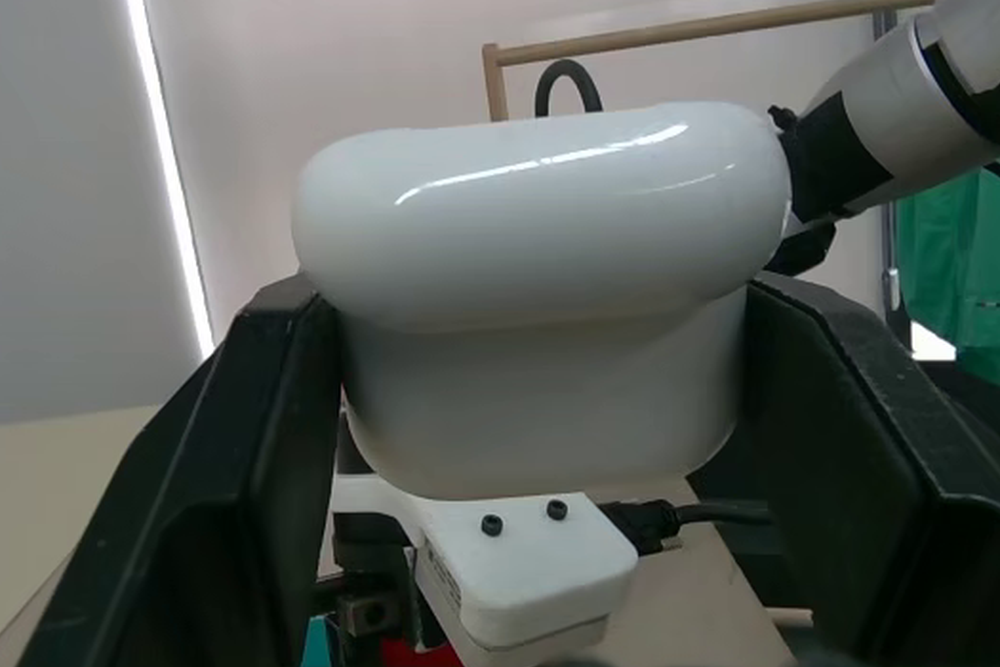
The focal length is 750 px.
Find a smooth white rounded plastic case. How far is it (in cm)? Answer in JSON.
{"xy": [532, 279], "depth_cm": 7.8}
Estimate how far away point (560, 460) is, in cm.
9.4
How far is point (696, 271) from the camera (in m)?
0.078
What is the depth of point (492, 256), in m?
0.077
